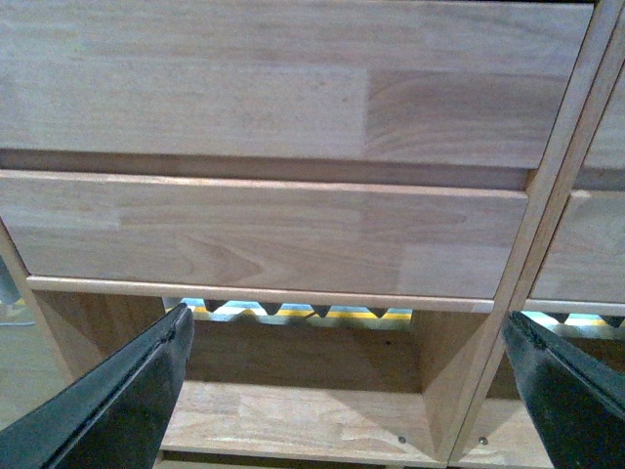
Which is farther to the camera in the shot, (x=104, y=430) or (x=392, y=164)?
(x=392, y=164)

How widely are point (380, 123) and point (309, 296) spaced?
0.22 m

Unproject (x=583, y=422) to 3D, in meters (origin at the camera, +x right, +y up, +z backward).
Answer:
(0.052, -0.035, -0.075)

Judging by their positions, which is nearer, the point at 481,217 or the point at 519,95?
the point at 519,95

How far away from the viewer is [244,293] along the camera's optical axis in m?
0.47

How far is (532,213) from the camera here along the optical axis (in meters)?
0.39

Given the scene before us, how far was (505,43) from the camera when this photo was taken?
12.03 inches

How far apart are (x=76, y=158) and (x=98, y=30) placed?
13.4 cm

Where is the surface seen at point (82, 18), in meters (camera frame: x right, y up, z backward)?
(-0.185, 0.178, -0.310)

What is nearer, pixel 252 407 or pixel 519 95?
pixel 519 95

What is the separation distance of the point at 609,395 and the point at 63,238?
0.51 meters

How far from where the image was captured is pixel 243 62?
325mm

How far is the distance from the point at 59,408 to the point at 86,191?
399 millimetres

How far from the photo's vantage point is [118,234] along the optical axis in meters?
0.44

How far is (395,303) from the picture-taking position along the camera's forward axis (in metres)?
0.47

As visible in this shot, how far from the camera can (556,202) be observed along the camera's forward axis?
385 millimetres

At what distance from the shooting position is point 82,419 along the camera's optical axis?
0.205 feet

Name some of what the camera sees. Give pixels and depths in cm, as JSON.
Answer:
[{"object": "drawer fronts", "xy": [265, 235], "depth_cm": 42.3}]
